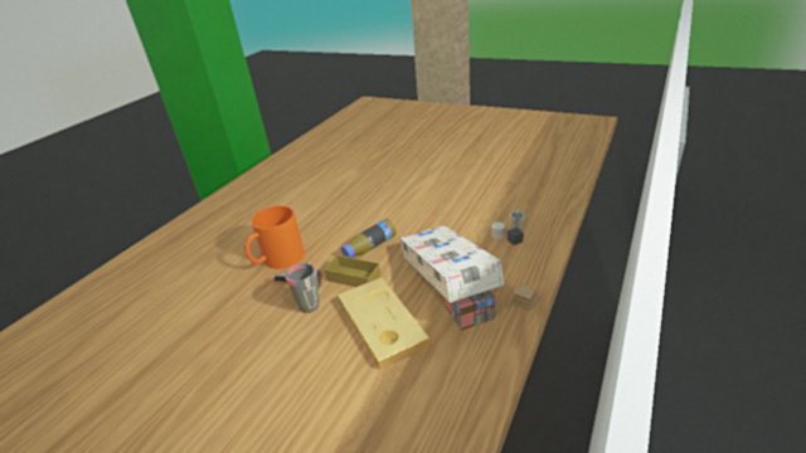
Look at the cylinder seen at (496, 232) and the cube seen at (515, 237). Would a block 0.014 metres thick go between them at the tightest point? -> no
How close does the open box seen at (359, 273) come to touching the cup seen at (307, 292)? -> 0.052 metres
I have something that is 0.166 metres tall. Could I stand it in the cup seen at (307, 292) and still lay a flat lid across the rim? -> no
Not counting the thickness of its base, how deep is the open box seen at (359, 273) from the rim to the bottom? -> 0.028 metres
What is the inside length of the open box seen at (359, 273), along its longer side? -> 0.096 metres
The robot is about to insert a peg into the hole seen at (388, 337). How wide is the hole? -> 0.034 metres
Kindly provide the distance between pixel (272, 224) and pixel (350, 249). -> 0.192 metres
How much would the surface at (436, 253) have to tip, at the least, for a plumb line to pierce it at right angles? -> 17 degrees
